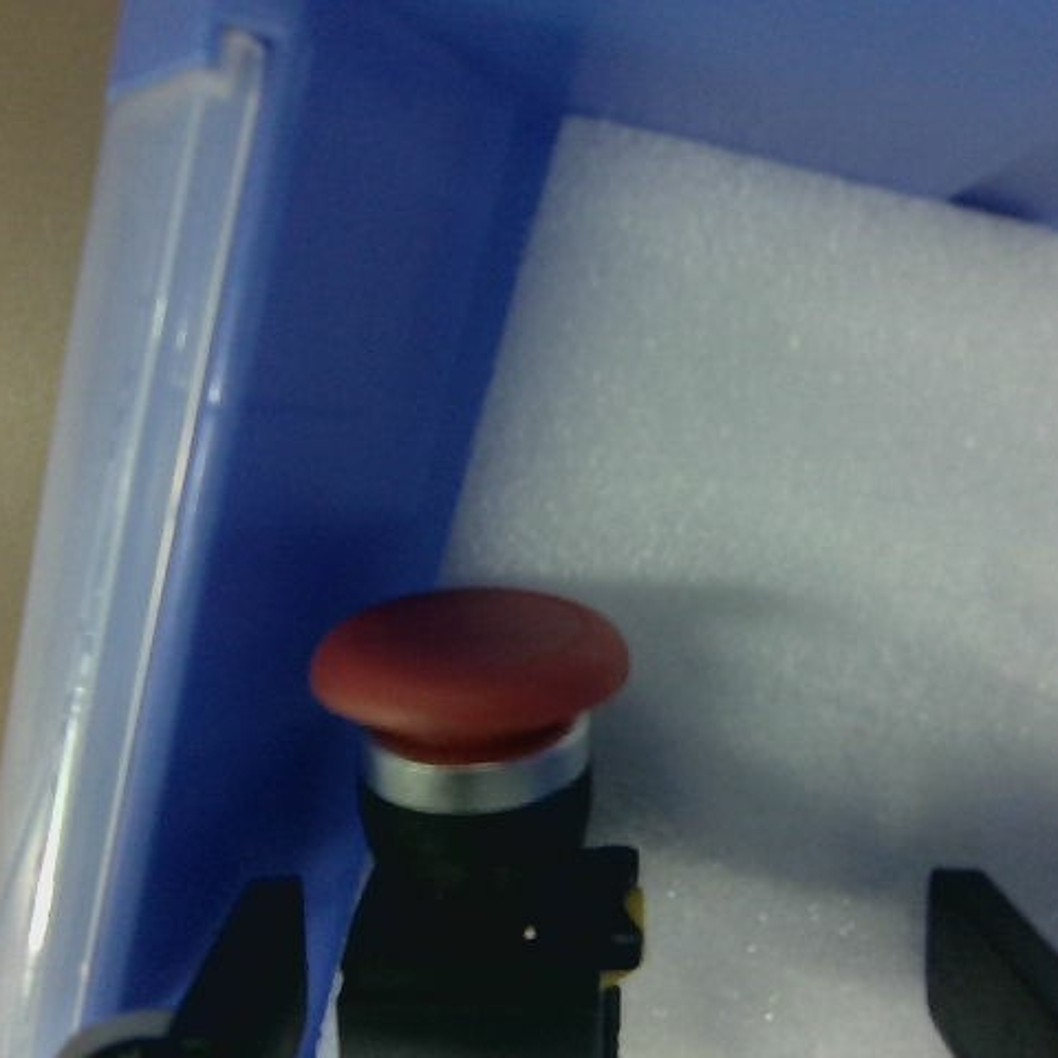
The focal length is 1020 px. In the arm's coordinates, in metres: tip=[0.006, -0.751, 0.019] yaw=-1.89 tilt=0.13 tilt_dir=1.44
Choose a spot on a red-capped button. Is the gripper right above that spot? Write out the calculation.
Red-capped button: at (466, 673)
Going straight down, the gripper lands at: (607, 899)
Offset right in the picture ≈ -0.013 m
Offset up in the picture ≈ 0.047 m
Picture right, in the arm's axes = (cos(yaw), sin(yaw)) = (cos(-1.89), sin(-1.89)) = (-0.314, -0.949)
Picture up, in the arm's axes = (-sin(yaw), cos(yaw)) = (0.949, -0.314)
Move = offset right × picture right + offset up × picture up = -0.013 × (-0.314, -0.949) + 0.047 × (0.949, -0.314) = (0.049, -0.002) m
New position = tip + move = (0.006, -0.751) + (0.049, -0.002) = (0.055, -0.753) m
Length of the move = √(0.049² + (-0.002)²) = 0.049 m
Lined up (within 0.02 m)? 0.049 ≥ 0.02, so no
